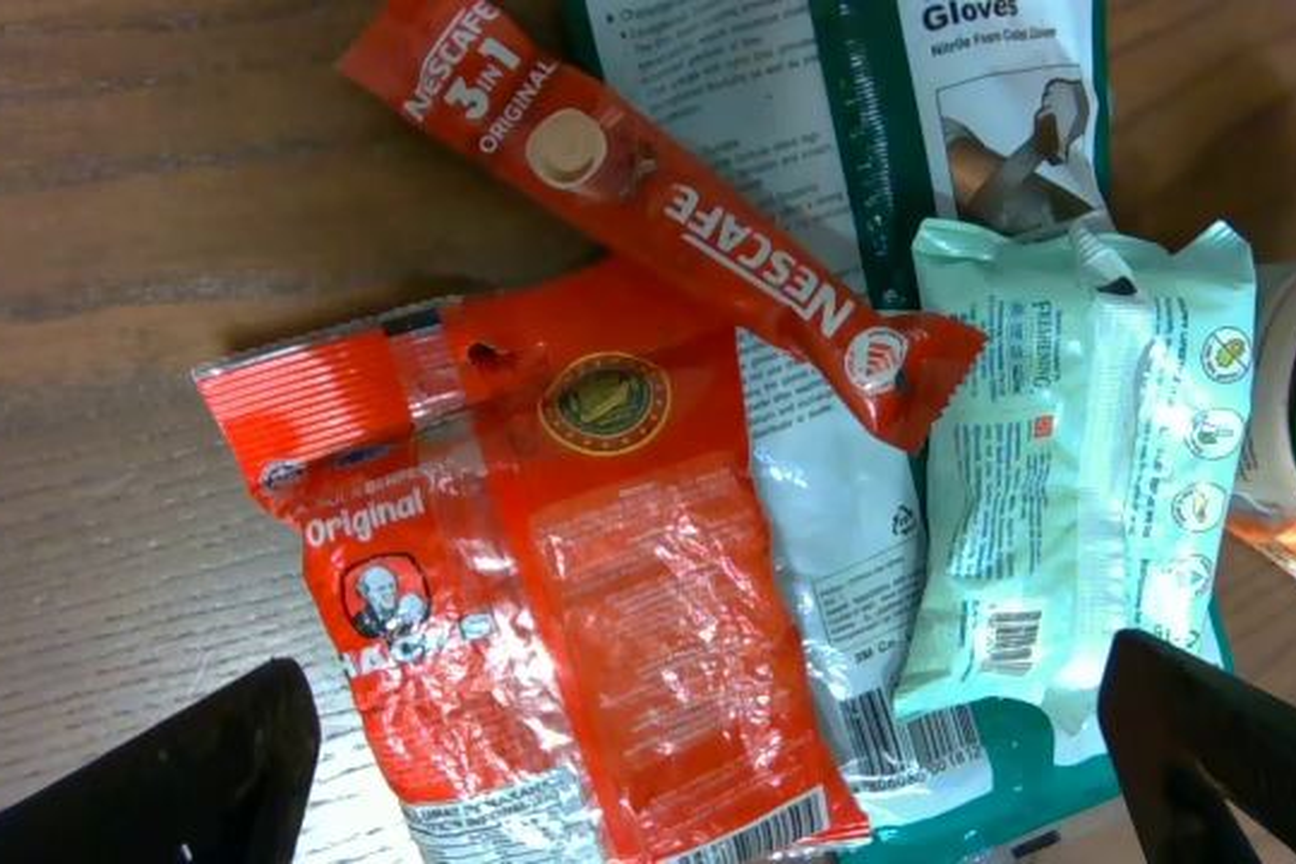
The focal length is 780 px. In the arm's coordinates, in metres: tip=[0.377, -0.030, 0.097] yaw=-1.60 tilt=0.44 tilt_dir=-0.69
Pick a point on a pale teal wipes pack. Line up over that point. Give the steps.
Pale teal wipes pack: pixel (1088, 433)
Spot straight below the gripper: (592, 565)
Offset right in the image ≈ 0.116 m
Offset up in the image ≈ 0.027 m
Image right, in the arm's axes = (cos(yaw), sin(yaw)) = (cos(-1.60), sin(-1.60)) = (-0.029, -1.000)
Image up, in the arm's axes = (-sin(yaw), cos(yaw)) = (1.000, -0.029)
Move = offset right × image right + offset up × image up = 0.116 × (-0.029, -1.000) + 0.027 × (1.000, -0.029) = (0.024, -0.117) m
New position = tip + move = (0.377, -0.030) + (0.024, -0.117) = (0.401, -0.147) m
Distance to move = √(0.024² + (-0.117)²) = 0.119 m
Lined up already (within 0.02 m)? 0.119 ≥ 0.02, so no
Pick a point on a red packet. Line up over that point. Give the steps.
Red packet: pixel (442, 58)
Spot straight below the gripper: (592, 565)
Offset right in the image ≈ -0.029 m
Offset up in the image ≈ 0.108 m
Image right, in the arm's axes = (cos(yaw), sin(yaw)) = (cos(-1.60), sin(-1.60)) = (-0.029, -1.000)
Image up, in the arm's axes = (-sin(yaw), cos(yaw)) = (1.000, -0.029)
Move = offset right × image right + offset up × image up = -0.029 × (-0.029, -1.000) + 0.108 × (1.000, -0.029) = (0.109, 0.026) m
New position = tip + move = (0.377, -0.030) + (0.109, 0.026) = (0.486, -0.004) m
Distance to move = √(0.109² + 0.026²) = 0.112 m
Lined up already (within 0.02 m)? 0.112 ≥ 0.02, so no
